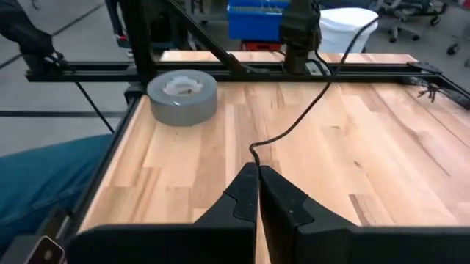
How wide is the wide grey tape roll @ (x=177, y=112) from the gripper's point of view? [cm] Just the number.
12.3
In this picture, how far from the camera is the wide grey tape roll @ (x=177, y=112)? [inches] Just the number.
16.8
